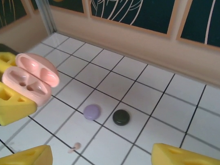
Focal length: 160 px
fingers to the purple disc at pixel (x=92, y=112) forward along the approach axis = 330 mm
Image up/down needed from the gripper axis for the charging case at pixel (x=29, y=83) = up
side offset from the gripper to the purple disc at pixel (x=92, y=112) = left: 20 mm
the black disc at pixel (x=121, y=117) offset left or right of the jaws = right: 63 mm
